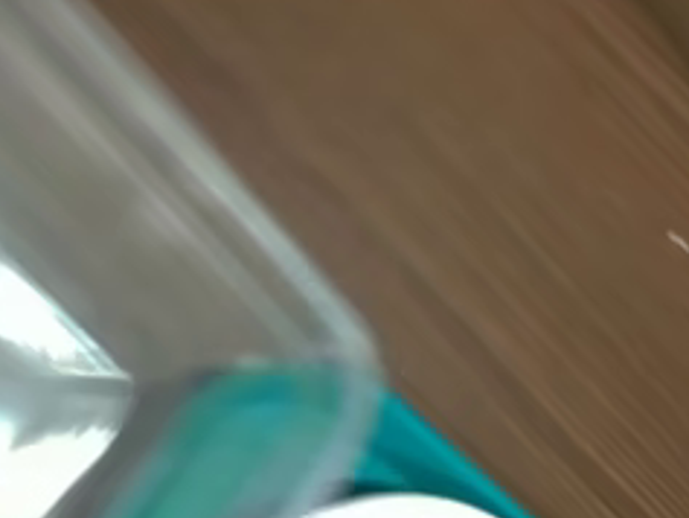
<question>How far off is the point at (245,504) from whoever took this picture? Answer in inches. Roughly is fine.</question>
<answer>About 11 in</answer>
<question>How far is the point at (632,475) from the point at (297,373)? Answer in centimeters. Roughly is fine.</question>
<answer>About 16 cm</answer>
